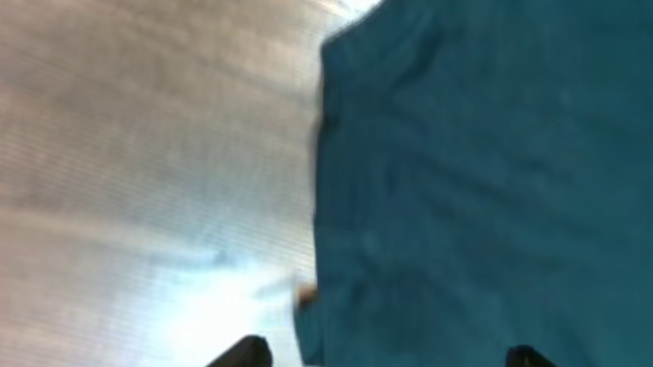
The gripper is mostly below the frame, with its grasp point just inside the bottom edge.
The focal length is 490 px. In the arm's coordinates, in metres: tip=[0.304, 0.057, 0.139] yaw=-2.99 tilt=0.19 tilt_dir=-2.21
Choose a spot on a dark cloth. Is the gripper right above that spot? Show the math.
Dark cloth: at (593, 159)
Going straight down, the gripper lands at: (346, 160)
Offset right in the picture ≈ 0.130 m
Offset up in the picture ≈ -0.002 m
Picture right, in the arm's axes = (cos(yaw), sin(yaw)) = (cos(-2.99), sin(-2.99)) = (-0.989, -0.151)
Picture up, in the arm's axes = (-sin(yaw), cos(yaw)) = (0.151, -0.989)
Move = offset right · picture right + offset up · picture up = 0.130 · (-0.989, -0.151) + (-0.002) · (0.151, -0.989) = (-0.129, -0.018) m
New position = tip + move = (0.304, 0.057) + (-0.129, -0.018) = (0.175, 0.039) m
Length of the move = √((-0.129)² + (-0.018)²) = 0.130 m
Lined up (within 0.02 m)? 0.130 ≥ 0.02, so no
